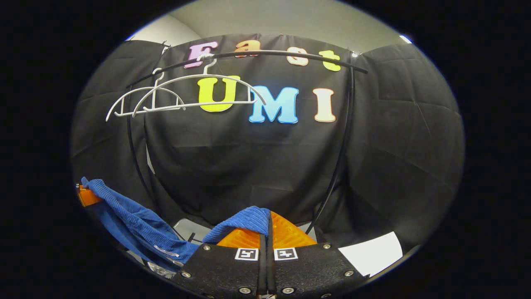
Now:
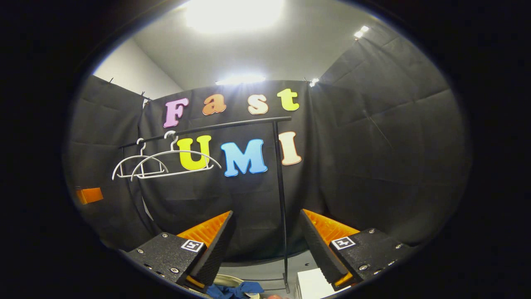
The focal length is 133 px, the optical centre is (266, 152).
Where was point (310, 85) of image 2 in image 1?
[353, 55]
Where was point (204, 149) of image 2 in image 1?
[229, 90]
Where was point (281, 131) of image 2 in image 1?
[319, 87]
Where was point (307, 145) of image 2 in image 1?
[343, 108]
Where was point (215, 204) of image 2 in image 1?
[232, 153]
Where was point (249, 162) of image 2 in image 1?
[279, 110]
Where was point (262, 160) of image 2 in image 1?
[294, 111]
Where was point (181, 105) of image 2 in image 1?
[208, 48]
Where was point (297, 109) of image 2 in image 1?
[338, 70]
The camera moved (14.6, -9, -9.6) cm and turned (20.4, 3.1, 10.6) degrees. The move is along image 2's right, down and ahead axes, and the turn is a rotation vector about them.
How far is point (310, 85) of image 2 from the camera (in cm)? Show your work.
Same point in image 1: (353, 55)
Lens distortion: too large to triangulate
Depth by eye ≈ 117.9 cm
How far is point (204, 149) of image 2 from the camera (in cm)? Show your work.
Same point in image 1: (229, 90)
Lens distortion: too large to triangulate
Depth by eye ≈ 100.7 cm
